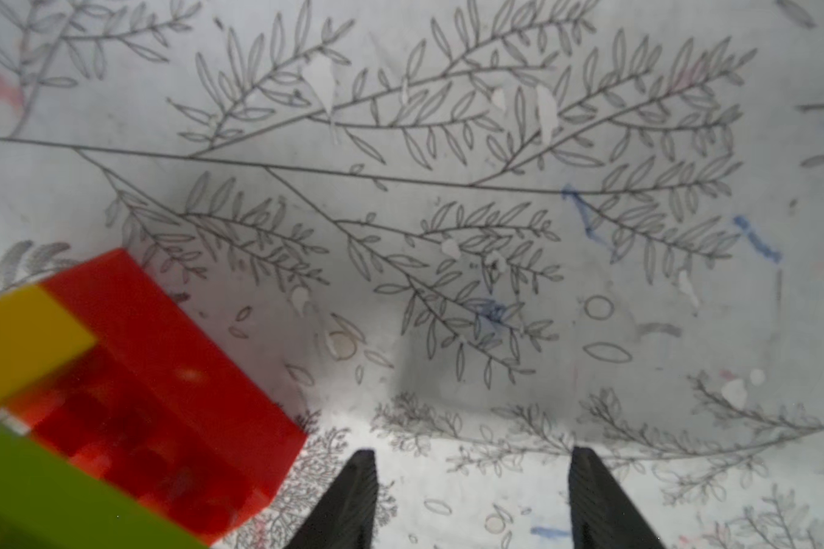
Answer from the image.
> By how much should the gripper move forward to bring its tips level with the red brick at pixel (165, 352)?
9 mm
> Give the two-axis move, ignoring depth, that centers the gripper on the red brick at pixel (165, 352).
left: 70 mm; up: 25 mm
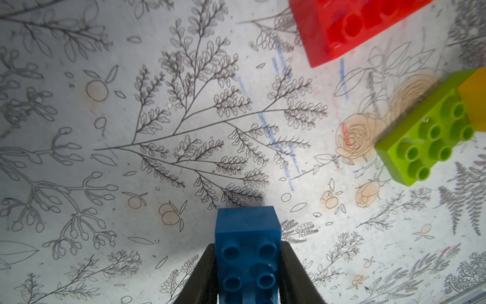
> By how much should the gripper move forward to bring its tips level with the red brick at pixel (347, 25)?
20 mm
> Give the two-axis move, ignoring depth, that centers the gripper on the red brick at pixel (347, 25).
right: 40 mm; up: 100 mm
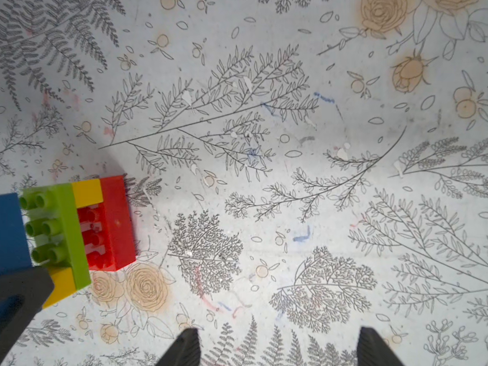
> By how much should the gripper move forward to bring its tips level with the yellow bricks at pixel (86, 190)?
101 mm
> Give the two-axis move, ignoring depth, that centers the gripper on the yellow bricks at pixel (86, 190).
left: 128 mm; up: 0 mm
